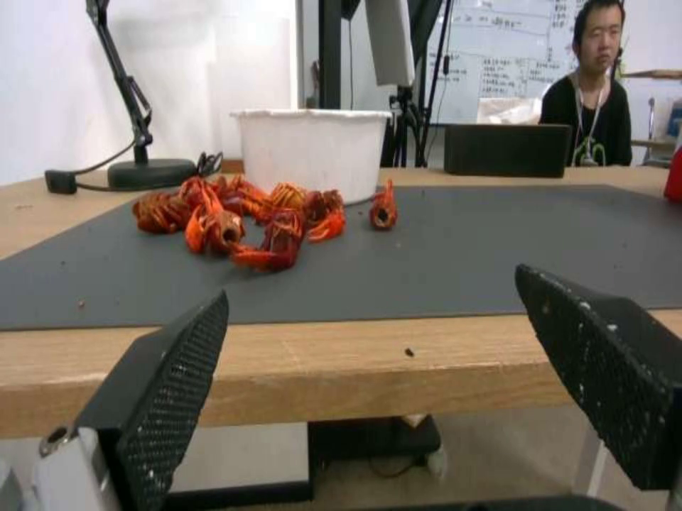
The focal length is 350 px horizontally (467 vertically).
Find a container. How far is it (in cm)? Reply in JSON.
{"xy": [318, 150], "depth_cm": 41.3}
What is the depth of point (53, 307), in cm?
21.9
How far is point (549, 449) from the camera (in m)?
1.24
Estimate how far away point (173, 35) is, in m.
0.70
